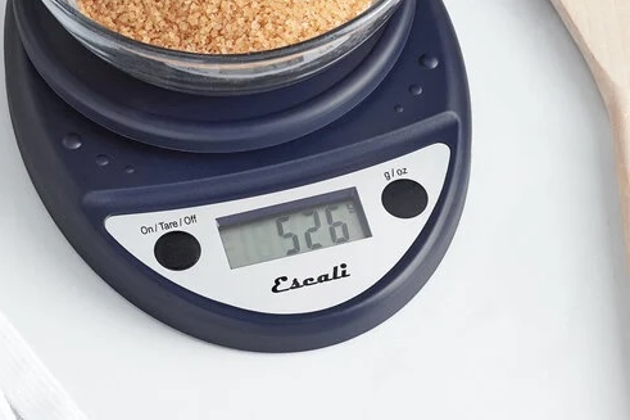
Input: What distance separates the digital kitchen scale at (252, 180) from the bowl rim at (243, 57)?
Output: ~61 millimeters
Input: What is the real-world size of the scale display screen at (293, 227) at its longest?
Output: ~47 millimeters
